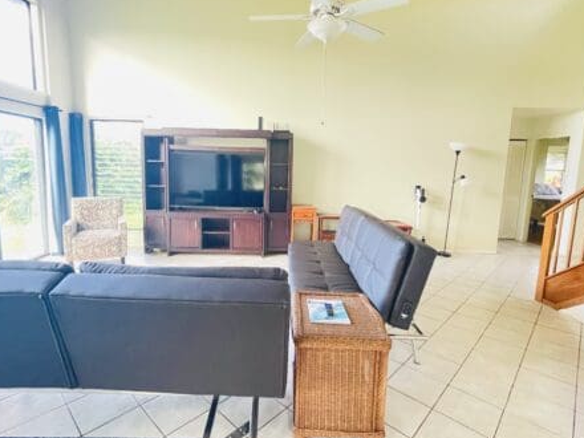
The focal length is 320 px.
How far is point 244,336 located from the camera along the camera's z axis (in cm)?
130

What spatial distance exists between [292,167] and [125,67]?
9.61 feet

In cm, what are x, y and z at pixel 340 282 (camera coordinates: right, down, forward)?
(38, 50, 262)

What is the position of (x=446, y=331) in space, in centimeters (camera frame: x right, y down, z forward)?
(131, 95, 284)

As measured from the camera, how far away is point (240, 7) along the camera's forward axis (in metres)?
4.56

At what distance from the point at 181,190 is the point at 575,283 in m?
4.63

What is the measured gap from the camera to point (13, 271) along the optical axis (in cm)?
132

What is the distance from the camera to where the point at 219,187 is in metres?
4.65

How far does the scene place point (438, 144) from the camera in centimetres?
504

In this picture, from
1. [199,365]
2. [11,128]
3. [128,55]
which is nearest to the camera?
[199,365]

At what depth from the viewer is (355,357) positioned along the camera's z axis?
1548mm

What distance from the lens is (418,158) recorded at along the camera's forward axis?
16.7ft

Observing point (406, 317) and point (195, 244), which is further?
point (195, 244)

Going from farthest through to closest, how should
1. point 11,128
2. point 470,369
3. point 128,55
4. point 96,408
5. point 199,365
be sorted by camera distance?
point 128,55, point 11,128, point 470,369, point 96,408, point 199,365

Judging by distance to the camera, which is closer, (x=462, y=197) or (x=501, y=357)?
(x=501, y=357)

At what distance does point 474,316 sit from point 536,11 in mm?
4665

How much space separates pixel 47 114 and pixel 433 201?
18.9ft

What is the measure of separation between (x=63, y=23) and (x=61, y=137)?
167 centimetres

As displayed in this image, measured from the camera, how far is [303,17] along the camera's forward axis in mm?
2567

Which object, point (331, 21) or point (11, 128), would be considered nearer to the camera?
point (331, 21)

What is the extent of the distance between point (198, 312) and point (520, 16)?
20.0 ft

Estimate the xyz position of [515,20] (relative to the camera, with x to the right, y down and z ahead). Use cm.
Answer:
(328, -294, 474)

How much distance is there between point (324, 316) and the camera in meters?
1.70
